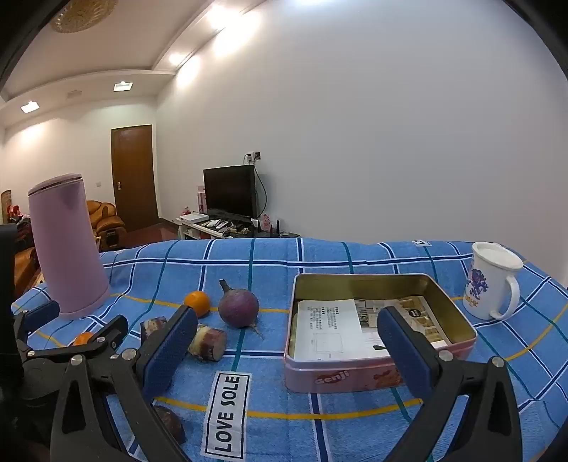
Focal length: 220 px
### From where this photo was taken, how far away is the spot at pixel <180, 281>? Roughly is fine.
Roughly 0.32 m from the viewpoint.

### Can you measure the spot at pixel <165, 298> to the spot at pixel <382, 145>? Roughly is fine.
Around 1.26 m.

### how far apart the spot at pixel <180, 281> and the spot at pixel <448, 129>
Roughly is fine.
Close to 1.31 m.

